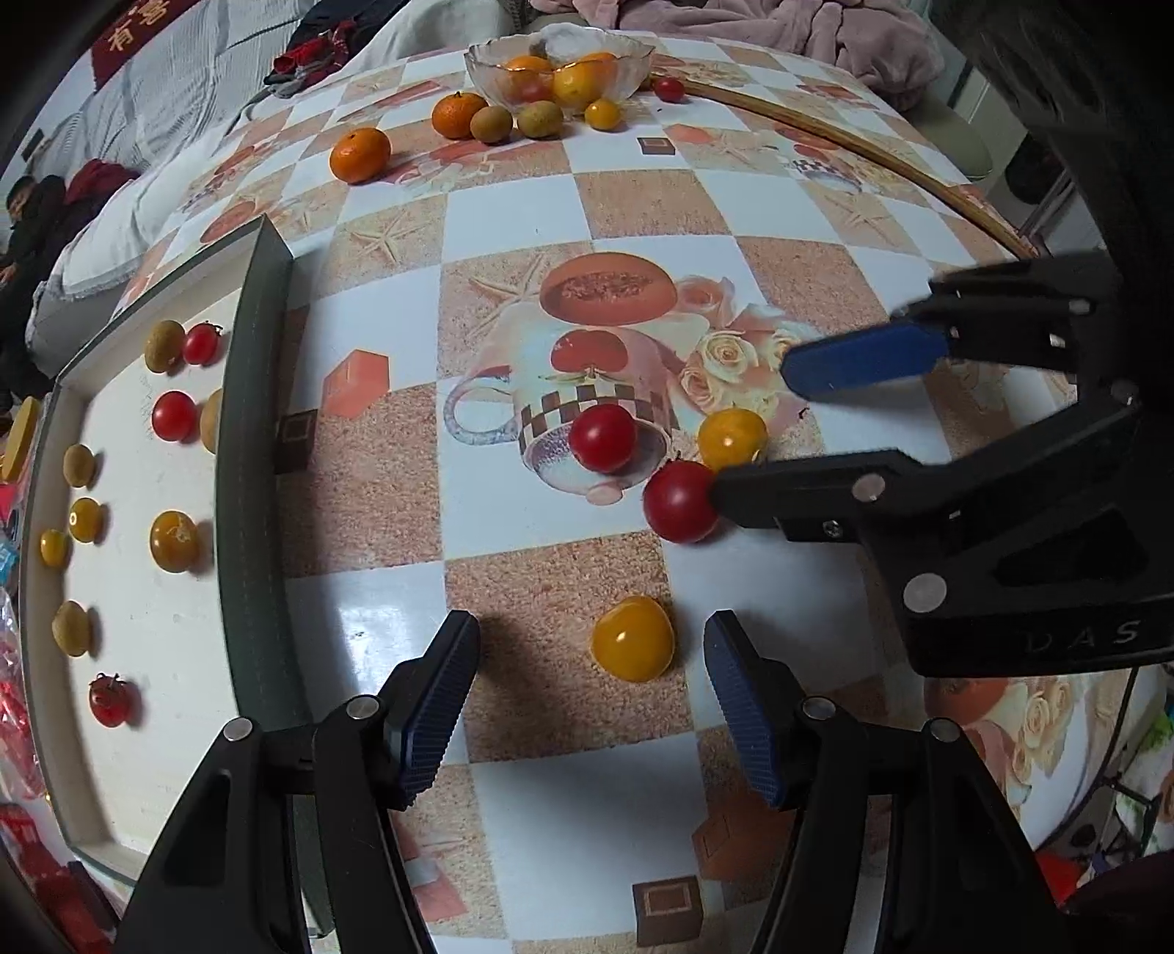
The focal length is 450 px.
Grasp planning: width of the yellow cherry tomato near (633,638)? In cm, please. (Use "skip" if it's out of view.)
2.2 centimeters
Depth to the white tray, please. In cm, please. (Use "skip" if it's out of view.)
12.4 centimeters
